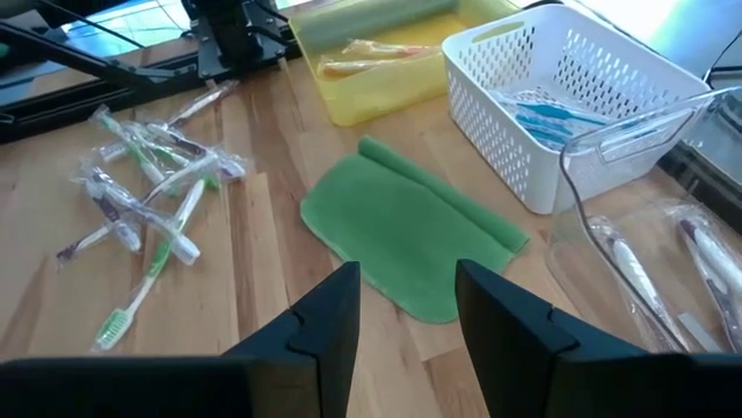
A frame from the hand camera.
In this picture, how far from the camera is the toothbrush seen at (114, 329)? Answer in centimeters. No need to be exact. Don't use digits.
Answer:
Thirty-one centimetres.
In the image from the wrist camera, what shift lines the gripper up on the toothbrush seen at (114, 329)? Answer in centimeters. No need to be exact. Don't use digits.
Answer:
Twenty-three centimetres left / fifteen centimetres down.
